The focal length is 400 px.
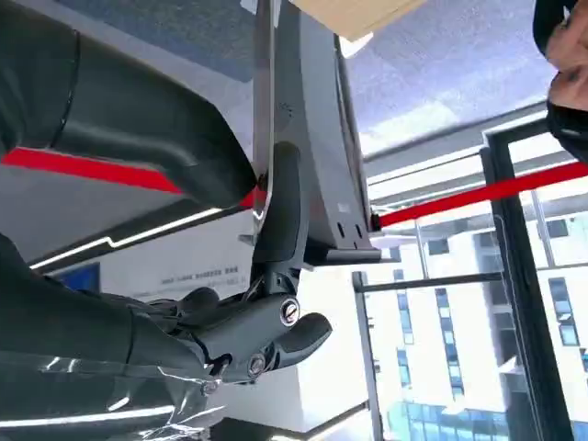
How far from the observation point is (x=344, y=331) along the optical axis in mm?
3694

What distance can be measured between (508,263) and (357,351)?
149.6cm

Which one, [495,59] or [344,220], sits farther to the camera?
[495,59]

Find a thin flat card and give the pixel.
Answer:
(263, 110)

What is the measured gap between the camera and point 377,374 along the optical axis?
3.841 m

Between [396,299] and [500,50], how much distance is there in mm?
2372

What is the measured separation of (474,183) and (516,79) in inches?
49.42

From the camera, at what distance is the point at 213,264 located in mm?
3875

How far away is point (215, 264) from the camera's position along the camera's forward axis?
384.9 cm

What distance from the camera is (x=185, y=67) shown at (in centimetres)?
187.4

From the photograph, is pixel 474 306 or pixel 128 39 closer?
pixel 128 39

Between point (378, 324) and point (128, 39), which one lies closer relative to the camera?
point (128, 39)

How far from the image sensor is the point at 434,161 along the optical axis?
11.296 ft

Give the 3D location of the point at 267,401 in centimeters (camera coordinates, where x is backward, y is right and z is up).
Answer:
(-321.0, -22.0, -147.9)

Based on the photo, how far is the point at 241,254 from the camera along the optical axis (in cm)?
366.5

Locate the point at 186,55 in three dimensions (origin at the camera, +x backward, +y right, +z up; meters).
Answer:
(-1.779, -0.492, 0.754)

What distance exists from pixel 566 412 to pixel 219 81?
3137 mm

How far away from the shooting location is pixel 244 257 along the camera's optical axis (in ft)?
11.935
